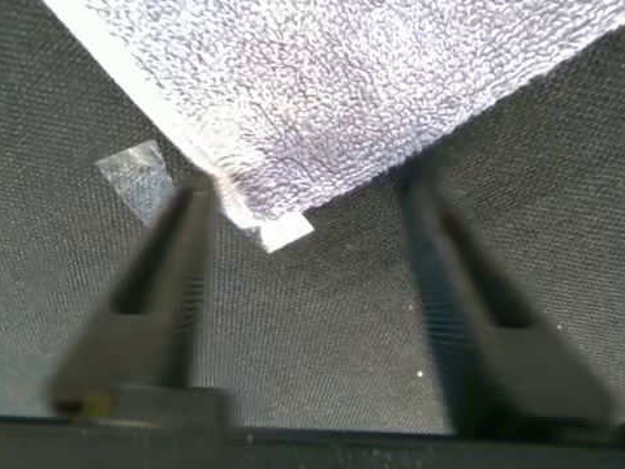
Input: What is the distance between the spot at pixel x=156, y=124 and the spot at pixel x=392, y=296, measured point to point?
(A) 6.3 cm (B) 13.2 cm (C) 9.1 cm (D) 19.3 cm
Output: C
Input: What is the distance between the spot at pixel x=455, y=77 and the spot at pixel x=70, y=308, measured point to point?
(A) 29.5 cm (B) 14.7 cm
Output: B
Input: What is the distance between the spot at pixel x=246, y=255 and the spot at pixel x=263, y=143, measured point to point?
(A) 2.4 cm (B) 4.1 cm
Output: B
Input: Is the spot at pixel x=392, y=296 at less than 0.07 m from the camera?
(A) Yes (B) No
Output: B
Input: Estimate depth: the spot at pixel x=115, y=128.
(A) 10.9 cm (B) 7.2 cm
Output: A
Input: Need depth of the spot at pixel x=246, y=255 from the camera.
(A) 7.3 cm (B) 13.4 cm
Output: B
